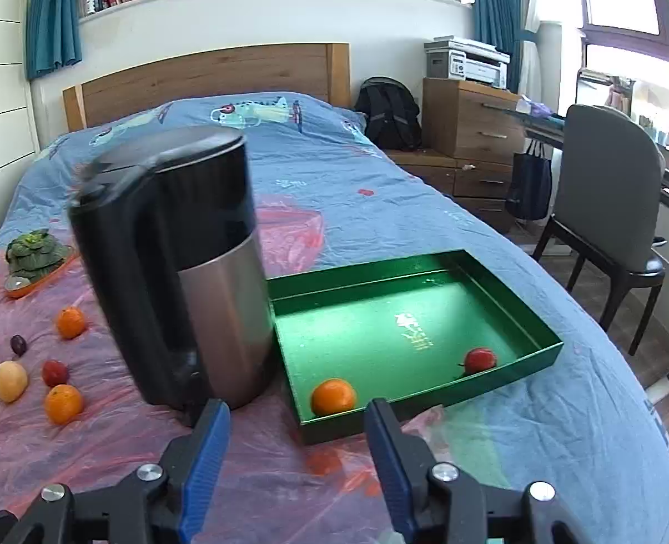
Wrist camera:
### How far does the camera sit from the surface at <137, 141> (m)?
Roughly 0.230 m.

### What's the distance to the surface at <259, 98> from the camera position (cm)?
Around 131.3 cm.

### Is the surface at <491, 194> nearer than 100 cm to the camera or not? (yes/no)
no

